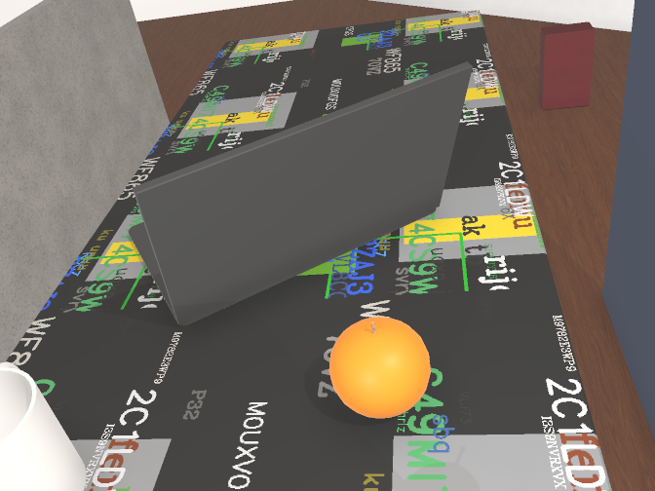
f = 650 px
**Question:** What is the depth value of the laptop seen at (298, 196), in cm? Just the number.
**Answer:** 58.2

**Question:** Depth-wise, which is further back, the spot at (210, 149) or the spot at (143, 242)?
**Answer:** spot at (210, 149)

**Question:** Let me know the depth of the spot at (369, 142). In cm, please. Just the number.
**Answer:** 57.9

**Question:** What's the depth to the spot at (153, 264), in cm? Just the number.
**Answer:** 71.7

